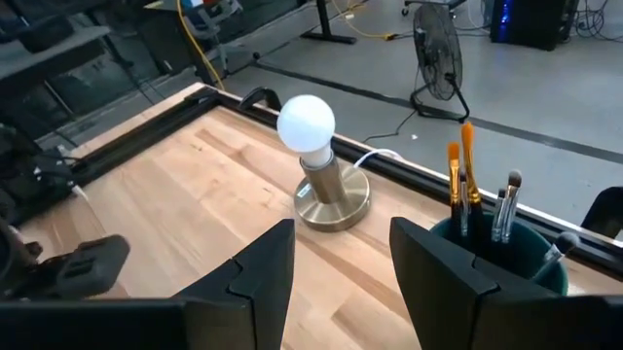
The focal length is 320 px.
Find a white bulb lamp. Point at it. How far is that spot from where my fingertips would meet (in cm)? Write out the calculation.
Where the fingertips would meet: at (348, 228), depth ≈ 10.9 cm
White bulb lamp: at (332, 194), depth ≈ 37.3 cm
Ahead = object depth - fingertip depth = 37.3 - 10.9 = 26.4 cm
Right of the fingertips ≈ 0.6 cm
Down from the fingertips ≈ 0.5 cm
Distance = √(ahead² + right² + down²) = √(26.4² + 0.6² + 0.5²) = 26.4 cm
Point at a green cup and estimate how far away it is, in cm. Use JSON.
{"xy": [527, 248], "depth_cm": 20.7}
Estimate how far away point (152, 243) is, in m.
0.425
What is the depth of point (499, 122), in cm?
172.7
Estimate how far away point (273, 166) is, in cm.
49.3
